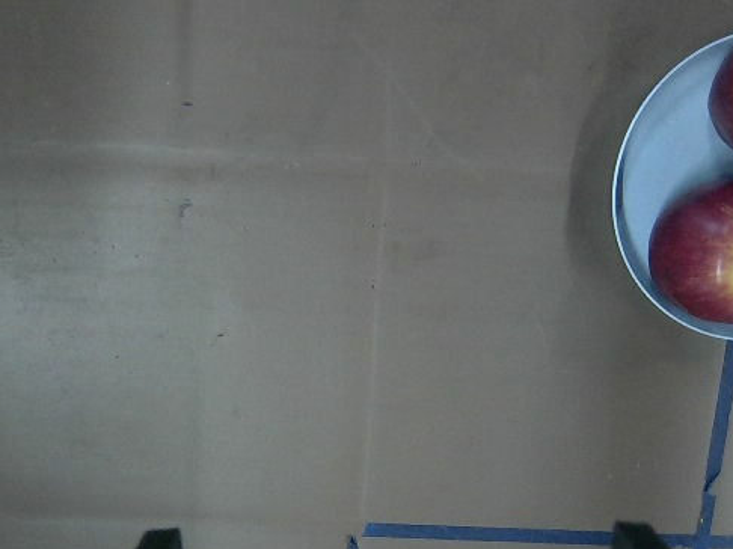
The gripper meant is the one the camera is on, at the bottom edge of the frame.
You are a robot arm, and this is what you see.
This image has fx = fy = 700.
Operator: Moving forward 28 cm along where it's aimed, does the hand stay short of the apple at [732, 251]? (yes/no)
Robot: No.
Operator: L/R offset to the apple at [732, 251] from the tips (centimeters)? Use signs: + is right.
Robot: 19.2
